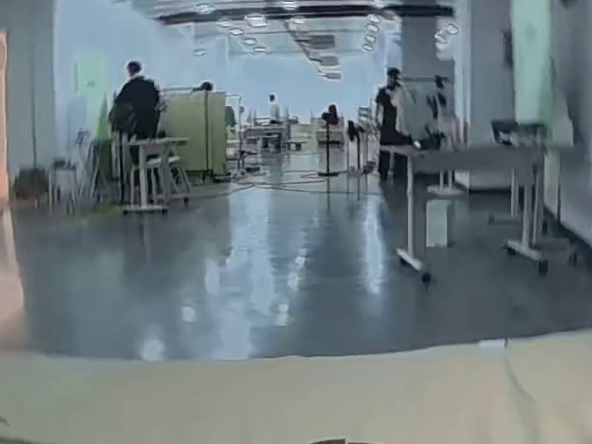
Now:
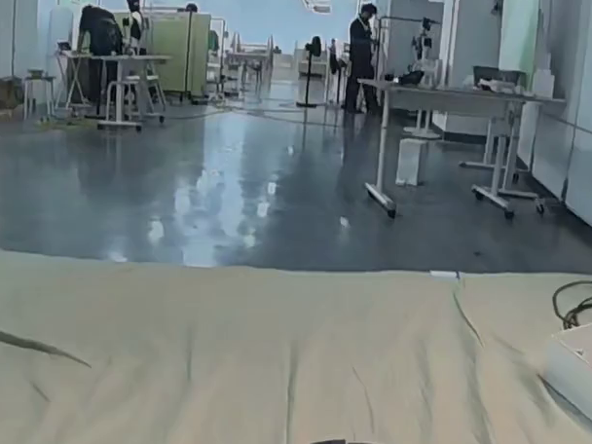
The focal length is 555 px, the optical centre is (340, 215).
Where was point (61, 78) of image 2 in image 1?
[83, 166]
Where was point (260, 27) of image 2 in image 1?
[275, 100]
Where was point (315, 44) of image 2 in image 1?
[332, 112]
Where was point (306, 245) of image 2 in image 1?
[341, 318]
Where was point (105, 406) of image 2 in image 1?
out of view
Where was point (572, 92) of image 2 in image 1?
out of view
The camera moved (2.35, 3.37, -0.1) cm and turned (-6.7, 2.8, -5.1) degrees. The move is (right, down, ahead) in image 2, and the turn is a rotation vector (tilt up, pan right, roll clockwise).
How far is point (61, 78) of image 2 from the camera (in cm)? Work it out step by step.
Same point in image 1: (83, 166)
Lens distortion: too large to triangulate
Depth by eye ≈ 608.2 cm
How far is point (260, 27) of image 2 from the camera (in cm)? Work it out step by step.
Same point in image 1: (275, 100)
Lens distortion: too large to triangulate
Depth by eye ≈ 659.3 cm
